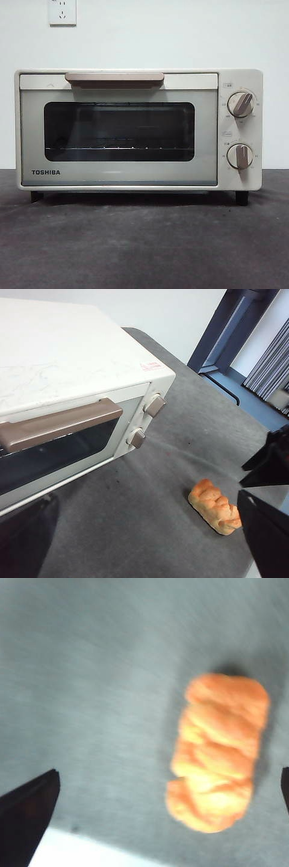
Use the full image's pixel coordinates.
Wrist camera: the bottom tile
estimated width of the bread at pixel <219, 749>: 5.9 cm
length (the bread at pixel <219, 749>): 11.2 cm
